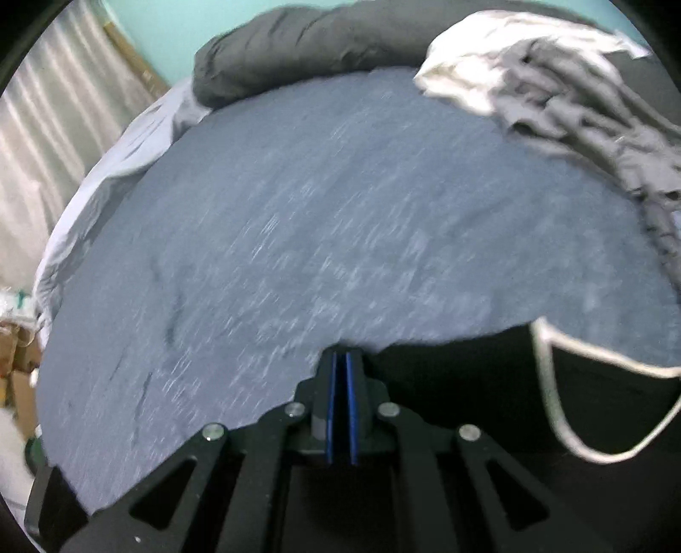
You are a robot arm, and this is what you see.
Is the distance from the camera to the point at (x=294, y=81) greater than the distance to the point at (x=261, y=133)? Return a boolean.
True

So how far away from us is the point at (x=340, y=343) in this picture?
16.3 centimeters.

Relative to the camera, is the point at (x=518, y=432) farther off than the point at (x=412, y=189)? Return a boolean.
False

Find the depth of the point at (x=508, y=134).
21.2 centimeters.

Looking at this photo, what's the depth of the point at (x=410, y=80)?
34.3 centimeters.

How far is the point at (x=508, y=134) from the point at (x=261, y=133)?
39.3 centimeters.

